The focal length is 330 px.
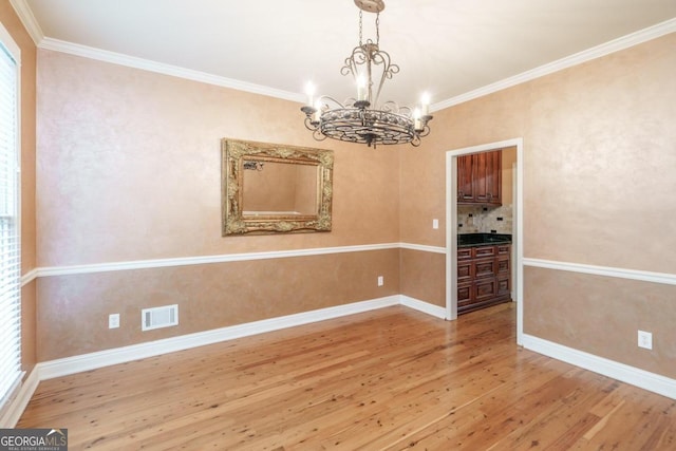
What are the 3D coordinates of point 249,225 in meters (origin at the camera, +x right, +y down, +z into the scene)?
(-0.95, 0.00, 3.56)

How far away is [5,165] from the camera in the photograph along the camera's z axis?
201cm

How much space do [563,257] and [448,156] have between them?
5.50 feet

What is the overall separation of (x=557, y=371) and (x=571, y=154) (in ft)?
6.16

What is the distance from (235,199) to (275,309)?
4.34ft

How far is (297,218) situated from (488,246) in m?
2.71

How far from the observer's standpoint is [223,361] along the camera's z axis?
3.00m

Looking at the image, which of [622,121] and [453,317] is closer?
[622,121]

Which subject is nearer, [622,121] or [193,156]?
[622,121]

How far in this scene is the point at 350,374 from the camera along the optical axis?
277cm

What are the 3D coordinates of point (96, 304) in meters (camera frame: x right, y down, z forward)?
(-2.09, 0.69, 2.87)

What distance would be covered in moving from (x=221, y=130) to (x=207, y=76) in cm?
52

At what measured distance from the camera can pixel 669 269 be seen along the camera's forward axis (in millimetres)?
2430

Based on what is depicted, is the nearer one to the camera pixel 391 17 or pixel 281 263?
pixel 391 17

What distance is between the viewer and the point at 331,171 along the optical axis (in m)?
4.08

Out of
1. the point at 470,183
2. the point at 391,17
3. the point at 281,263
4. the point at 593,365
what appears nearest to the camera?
the point at 391,17

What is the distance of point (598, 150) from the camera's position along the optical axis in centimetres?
277

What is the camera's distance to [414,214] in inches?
179

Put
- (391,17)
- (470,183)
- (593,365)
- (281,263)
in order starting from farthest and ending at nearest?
(470,183) > (281,263) > (593,365) > (391,17)

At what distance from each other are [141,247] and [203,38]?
189 cm

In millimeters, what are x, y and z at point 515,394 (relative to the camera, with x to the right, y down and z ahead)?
(1319, 1253, 2455)

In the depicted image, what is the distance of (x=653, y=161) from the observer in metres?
2.49

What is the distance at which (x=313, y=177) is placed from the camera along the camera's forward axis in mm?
3994
